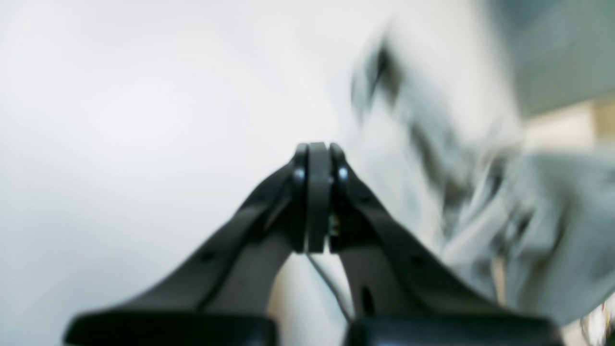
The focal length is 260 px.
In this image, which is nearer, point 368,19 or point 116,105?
point 116,105

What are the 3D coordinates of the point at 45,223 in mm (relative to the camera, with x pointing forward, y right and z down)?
(121, -126, 22)

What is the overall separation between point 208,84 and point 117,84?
0.049 meters

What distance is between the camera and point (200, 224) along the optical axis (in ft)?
0.514

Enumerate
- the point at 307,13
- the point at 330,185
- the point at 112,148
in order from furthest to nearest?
the point at 307,13, the point at 112,148, the point at 330,185

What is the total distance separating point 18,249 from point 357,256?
151 mm

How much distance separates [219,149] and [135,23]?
8.9 centimetres

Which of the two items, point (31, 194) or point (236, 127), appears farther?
point (236, 127)

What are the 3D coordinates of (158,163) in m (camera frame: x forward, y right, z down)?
(0.150, -0.088, -0.007)

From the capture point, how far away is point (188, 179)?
0.515 ft

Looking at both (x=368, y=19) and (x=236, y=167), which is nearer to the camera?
(x=236, y=167)

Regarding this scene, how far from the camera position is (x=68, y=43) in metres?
0.136

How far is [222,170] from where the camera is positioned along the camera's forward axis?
168 mm

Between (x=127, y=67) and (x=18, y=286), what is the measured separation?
119 mm

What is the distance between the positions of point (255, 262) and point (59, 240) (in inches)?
4.54

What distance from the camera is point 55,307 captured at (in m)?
0.119

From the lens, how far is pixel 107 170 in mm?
137

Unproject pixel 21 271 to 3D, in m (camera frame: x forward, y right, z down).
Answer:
(0.115, -0.132, 0.043)

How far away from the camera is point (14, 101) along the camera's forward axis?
12.0 centimetres

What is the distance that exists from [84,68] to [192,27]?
68 mm

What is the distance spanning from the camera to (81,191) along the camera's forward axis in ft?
0.426

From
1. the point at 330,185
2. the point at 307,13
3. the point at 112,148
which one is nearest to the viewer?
the point at 330,185

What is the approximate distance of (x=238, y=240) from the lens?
68 millimetres
